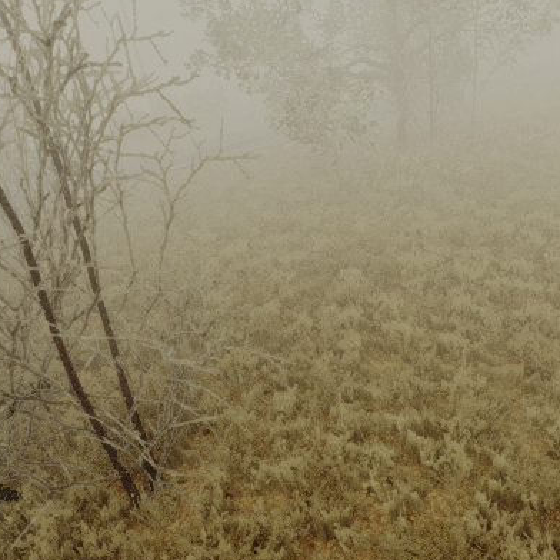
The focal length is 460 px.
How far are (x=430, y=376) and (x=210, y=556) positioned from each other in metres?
3.53

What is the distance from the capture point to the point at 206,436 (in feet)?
21.2

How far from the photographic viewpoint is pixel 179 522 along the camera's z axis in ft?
17.6

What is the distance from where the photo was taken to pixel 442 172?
1336cm

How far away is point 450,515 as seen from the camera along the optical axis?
4.85m

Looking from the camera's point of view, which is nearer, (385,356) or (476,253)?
(385,356)

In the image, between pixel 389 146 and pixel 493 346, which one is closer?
pixel 493 346

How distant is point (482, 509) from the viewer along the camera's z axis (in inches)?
183

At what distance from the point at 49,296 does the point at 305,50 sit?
15.9m

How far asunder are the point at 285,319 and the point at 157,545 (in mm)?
4700

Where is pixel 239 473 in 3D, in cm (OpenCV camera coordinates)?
(-51, 239, 580)

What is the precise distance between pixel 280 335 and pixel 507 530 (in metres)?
4.27

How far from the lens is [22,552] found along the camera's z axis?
5.07 metres

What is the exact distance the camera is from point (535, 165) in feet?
42.1

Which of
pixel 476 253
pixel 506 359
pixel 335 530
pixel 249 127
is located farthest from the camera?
pixel 249 127

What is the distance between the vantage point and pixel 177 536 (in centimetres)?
474

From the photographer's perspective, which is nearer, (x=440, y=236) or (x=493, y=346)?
(x=493, y=346)

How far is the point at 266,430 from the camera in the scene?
610 cm

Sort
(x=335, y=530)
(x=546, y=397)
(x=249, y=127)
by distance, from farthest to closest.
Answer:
(x=249, y=127) → (x=546, y=397) → (x=335, y=530)

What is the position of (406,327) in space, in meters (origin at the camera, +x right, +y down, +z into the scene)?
(1.85, 0.69, 6.75)

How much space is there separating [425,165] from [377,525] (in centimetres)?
1177

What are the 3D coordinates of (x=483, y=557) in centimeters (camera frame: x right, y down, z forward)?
(175, 237, 405)

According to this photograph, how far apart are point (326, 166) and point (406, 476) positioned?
1332 cm
